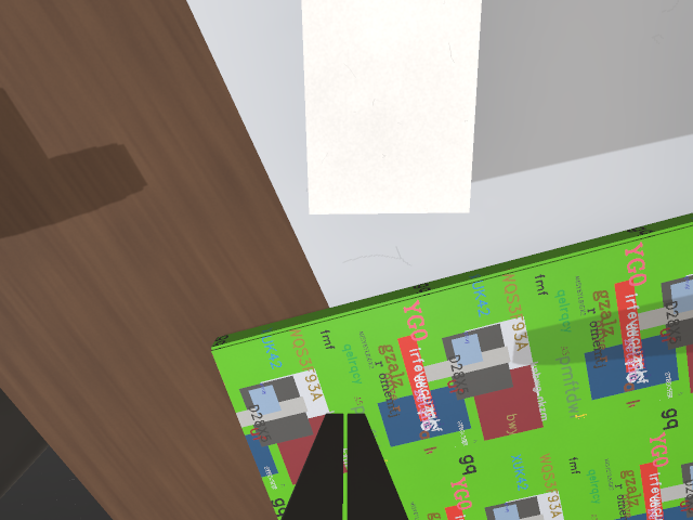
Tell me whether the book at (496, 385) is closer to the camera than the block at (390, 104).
No
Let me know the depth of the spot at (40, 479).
52.1 inches
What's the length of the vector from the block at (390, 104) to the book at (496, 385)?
4.3 inches
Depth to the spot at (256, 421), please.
7.2 inches
